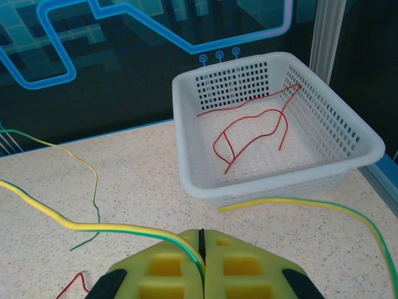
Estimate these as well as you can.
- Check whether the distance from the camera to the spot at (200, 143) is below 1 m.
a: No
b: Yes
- b
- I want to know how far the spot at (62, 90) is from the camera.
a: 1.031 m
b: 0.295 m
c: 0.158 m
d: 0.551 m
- d
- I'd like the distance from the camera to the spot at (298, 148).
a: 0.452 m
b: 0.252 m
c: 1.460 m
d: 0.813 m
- a
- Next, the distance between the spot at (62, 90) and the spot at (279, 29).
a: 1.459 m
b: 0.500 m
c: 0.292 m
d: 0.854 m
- b
